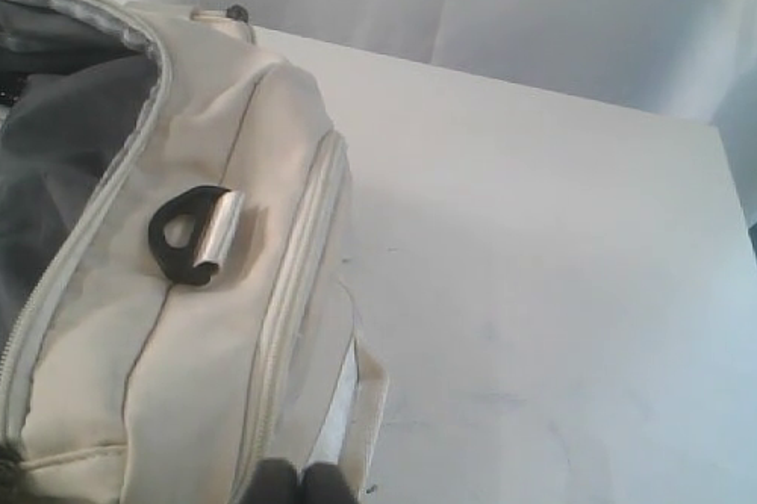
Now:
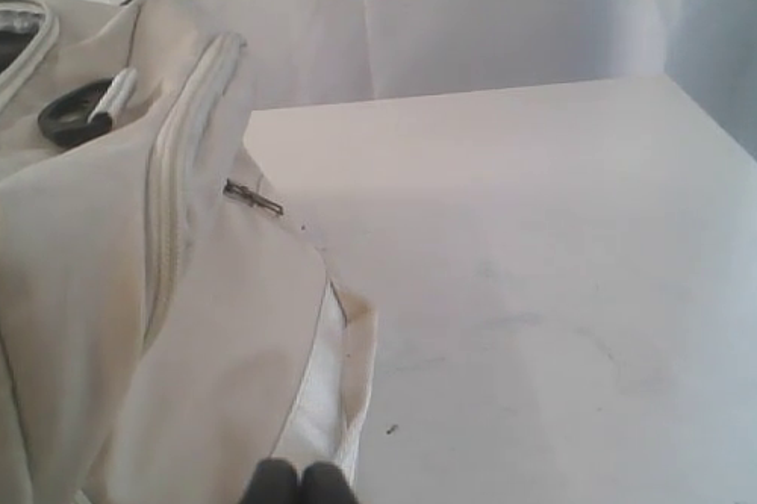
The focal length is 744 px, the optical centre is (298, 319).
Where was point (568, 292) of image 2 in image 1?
[555, 382]
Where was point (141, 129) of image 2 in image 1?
[249, 313]
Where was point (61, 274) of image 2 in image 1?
[170, 495]
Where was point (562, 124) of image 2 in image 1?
[604, 166]
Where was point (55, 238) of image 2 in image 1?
[172, 463]
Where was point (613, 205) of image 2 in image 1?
[622, 288]
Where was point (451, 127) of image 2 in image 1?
[501, 133]
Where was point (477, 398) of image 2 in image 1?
[451, 477]
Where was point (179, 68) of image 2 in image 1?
[286, 204]
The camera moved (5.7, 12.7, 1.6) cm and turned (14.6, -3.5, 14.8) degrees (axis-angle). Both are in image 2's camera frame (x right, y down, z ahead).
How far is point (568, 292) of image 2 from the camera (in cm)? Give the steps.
Same point in image 1: (555, 382)
Lens distortion: small
Without the rotation = (555, 382) rotated by (-14.6, 3.5, -14.8) degrees = (653, 502)
Shift in y = 502 - 292 = 210 px
Pixels from centre = 502 - 319 = 183 px
Depth = (focal length * move down - pixels from centre * move ahead) / shift = (744 * 12.7 - 183 * 1.6) / 210 = (9448.8 - 292.8) / 210 = 9156 / 210 = 43.6 cm
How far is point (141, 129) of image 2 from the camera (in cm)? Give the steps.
Same point in image 1: (249, 313)
Lens distortion: small
Without the rotation = (249, 313) rotated by (-14.6, 3.5, -14.8) degrees = (318, 511)
Shift in y = 511 - 129 = 382 px
Pixels from centre = 511 - 319 = 192 px
Depth = (focal length * move down - pixels from centre * move ahead) / shift = (744 * 12.7 - 192 * 1.6) / 382 = (9448.8 - 307.2) / 382 = 9141.6 / 382 = 23.9 cm
